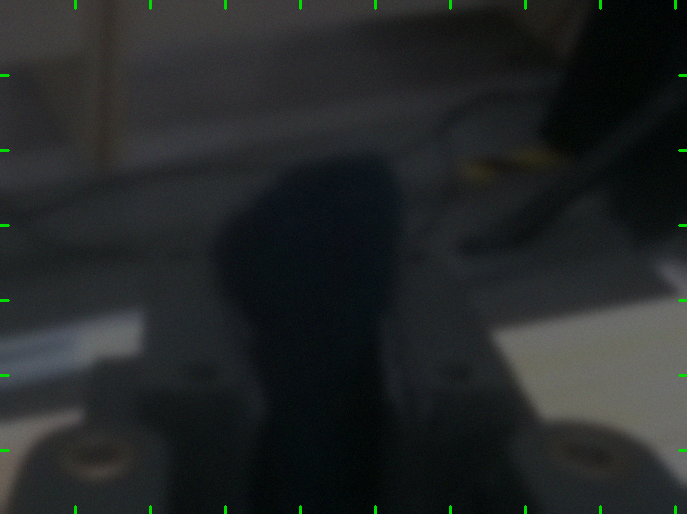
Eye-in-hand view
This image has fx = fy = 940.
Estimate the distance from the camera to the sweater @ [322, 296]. 0.3 ft
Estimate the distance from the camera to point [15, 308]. 4.4 ft
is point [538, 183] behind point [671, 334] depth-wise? yep
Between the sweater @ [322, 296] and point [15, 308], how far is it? 4.4 ft
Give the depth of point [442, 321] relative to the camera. 0.3 ft
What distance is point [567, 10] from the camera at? 7.1 ft
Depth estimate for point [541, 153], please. 6.3 ft
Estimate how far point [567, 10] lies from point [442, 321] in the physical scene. 7.3 ft
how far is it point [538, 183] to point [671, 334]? 4.3 ft
